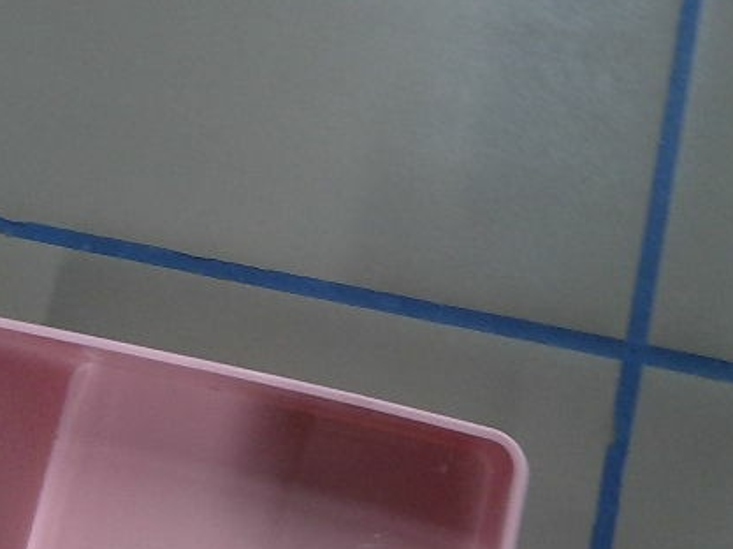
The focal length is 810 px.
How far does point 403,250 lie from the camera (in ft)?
1.384

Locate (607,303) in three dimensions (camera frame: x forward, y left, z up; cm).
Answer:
(40.4, -11.9, -1.4)

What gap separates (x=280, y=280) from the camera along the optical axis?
0.427m

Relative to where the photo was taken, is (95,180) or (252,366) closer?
(252,366)

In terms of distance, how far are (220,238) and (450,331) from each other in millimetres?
133

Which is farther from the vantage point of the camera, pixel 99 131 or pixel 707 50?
pixel 99 131

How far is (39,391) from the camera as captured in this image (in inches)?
15.89

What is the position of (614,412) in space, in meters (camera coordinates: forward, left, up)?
(0.393, -0.120, -0.067)

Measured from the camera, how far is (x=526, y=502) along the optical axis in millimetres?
390

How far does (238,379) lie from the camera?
32.5 cm

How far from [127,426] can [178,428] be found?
2.7cm

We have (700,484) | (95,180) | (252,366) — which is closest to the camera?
(700,484)

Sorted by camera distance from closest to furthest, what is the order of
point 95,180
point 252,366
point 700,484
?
point 700,484 < point 252,366 < point 95,180

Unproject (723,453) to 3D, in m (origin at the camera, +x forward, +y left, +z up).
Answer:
(0.384, -0.169, -0.084)

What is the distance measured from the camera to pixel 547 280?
409 millimetres

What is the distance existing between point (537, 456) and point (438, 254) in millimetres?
112

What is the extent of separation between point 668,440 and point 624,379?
35mm

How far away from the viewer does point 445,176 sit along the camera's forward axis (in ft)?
1.399

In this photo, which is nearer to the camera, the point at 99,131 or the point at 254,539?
the point at 254,539

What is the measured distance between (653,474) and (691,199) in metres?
0.137

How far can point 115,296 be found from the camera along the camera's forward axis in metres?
0.437

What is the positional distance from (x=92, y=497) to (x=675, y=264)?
1.039 ft

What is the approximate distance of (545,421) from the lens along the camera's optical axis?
1.300 ft
